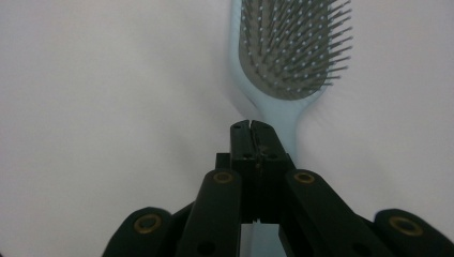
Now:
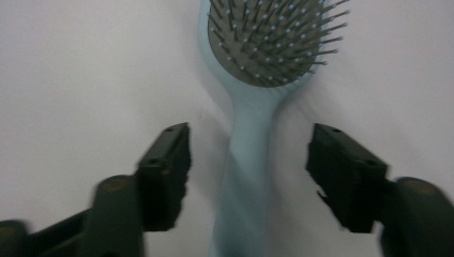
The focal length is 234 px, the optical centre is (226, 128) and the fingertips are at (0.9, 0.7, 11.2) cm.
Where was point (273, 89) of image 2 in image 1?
[295, 101]
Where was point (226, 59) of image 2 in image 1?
[256, 78]
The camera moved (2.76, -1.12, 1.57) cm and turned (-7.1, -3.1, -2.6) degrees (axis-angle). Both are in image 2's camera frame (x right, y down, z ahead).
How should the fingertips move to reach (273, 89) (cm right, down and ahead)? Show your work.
In image 1: (295, 101)
Lens distortion: small
With the camera's turn undone = (295, 101) rotated by (7.1, 3.1, 2.6) degrees = (313, 74)
Disparity in x = 313 - 273 = 40 px
Pixels from centre = 313 - 226 = 87 px
Depth = (focal length * move right - pixels from centre * move ahead) / disparity = (234 * 2.76 - 87 * 1.57) / 40 = (645.84 - 136.59) / 40 = 509.25 / 40 = 12.7 cm
Right of the camera = (x - centre x) * depth / focal length = (273 - 226) * 12.7 / 234 = 2.6 cm
Down from the camera = (y - centre y) * depth / focal length = (89 - 128) * 12.7 / 234 = -2.1 cm
Offset = (right, down, depth) - fingertips = (2.6, -2.1, 12.7) - (0.9, 0.7, 11.2) = (1.7, -2.8, 1.5) cm
Between the fingers? no
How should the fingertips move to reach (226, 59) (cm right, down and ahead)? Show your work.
In image 1: (256, 78)
Lens distortion: small
With the camera's turn undone = (256, 78) rotated by (7.1, 3.1, 2.6) degrees = (273, 48)
Disparity in x = 273 - 226 = 47 px
Pixels from centre = 273 - 226 = 47 px
Depth = (focal length * move right - pixels from centre * move ahead) / disparity = (234 * 2.76 - 47 * 1.57) / 47 = (645.84 - 73.79) / 47 = 572.05 / 47 = 12.2 cm
Right of the camera = (x - centre x) * depth / focal length = (226 - 226) * 12.2 / 234 = 0.0 cm
Down from the camera = (y - centre y) * depth / focal length = (59 - 128) * 12.2 / 234 = -3.6 cm
Offset = (right, down, depth) - fingertips = (0.0, -3.6, 12.2) - (0.9, 0.7, 11.2) = (-0.9, -4.3, 1.0) cm
Between the fingers? no
